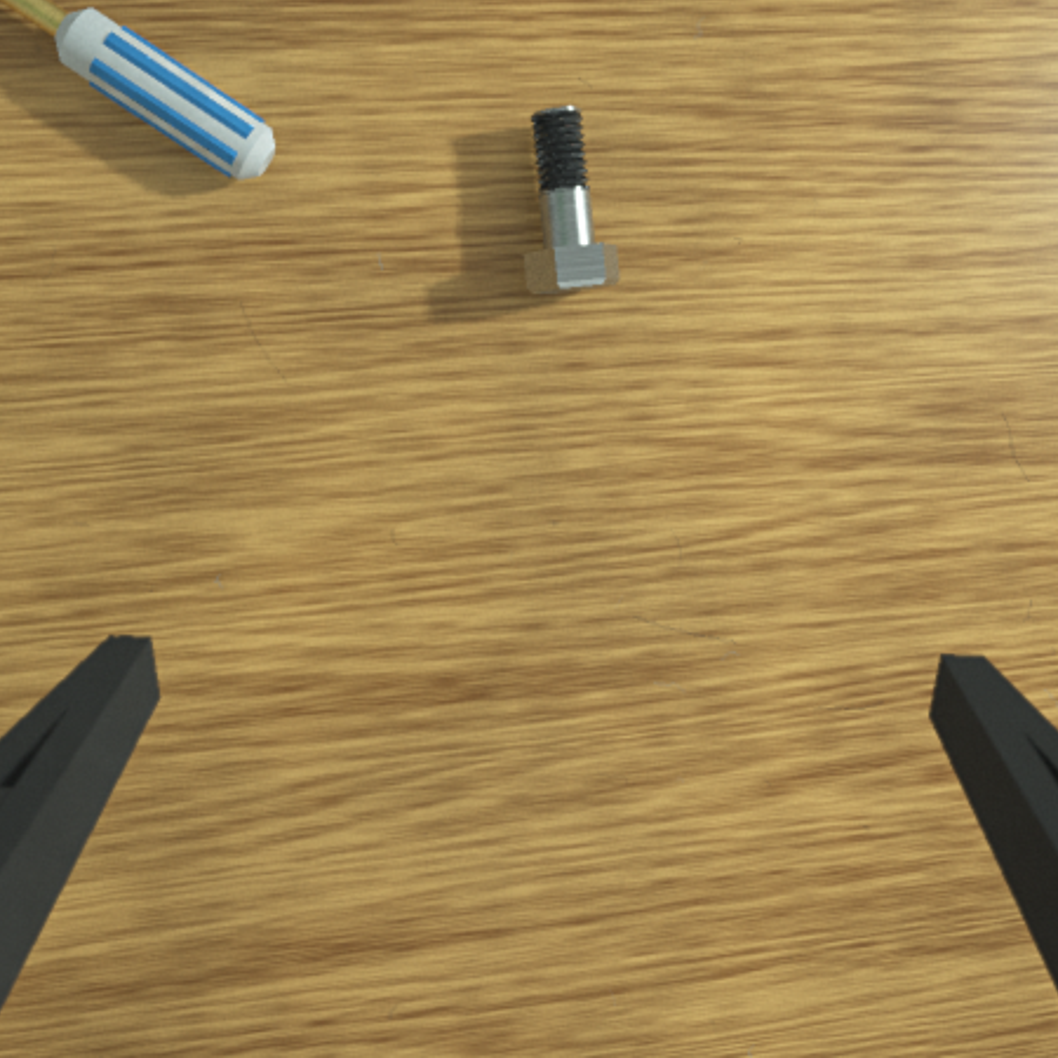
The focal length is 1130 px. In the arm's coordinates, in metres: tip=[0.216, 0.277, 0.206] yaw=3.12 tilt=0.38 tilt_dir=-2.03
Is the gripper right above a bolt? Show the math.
Bolt: pixel (565, 210)
Where the gripper would land: (434, 508)
Offset right in the image ≈ 0.028 m
Offset up in the image ≈ 0.068 m
Image right, in the arm's axes = (cos(yaw), sin(yaw)) = (cos(3.12), sin(3.12)) = (-1.000, 0.022)
Image up, in the arm's axes = (-sin(yaw), cos(yaw)) = (-0.022, -1.000)
Move = offset right · image right + offset up · image up = 0.028 · (-1.000, 0.022) + 0.068 · (-0.022, -1.000) = (-0.029, -0.067) m
Goal = tip + move = (0.216, 0.277) + (-0.029, -0.067) = (0.187, 0.210) m
Distance to move = √((-0.029)² + (-0.067)²) = 0.073 m
Lined up (within 0.02 m)? 0.073 ≥ 0.02, so no
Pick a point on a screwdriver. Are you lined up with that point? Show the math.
Screwdriver: pixel (123, 67)
Where the gripper would land: (434, 508)
Offset right in the image ≈ -0.066 m
Offset up in the image ≈ 0.094 m
Image right, in the arm's axes = (cos(yaw), sin(yaw)) = (cos(3.12), sin(3.12)) = (-1.000, 0.022)
Image up, in the arm's axes = (-sin(yaw), cos(yaw)) = (-0.022, -1.000)
Move = offset right · image right + offset up · image up = -0.066 · (-1.000, 0.022) + 0.094 · (-0.022, -1.000) = (0.064, -0.095) m
Goal = tip + move = (0.216, 0.277) + (0.064, -0.095) = (0.280, 0.182) m
Distance to move = √(0.064² + (-0.095)²) = 0.115 m
Lined up (within 0.02 m)? 0.115 ≥ 0.02, so no
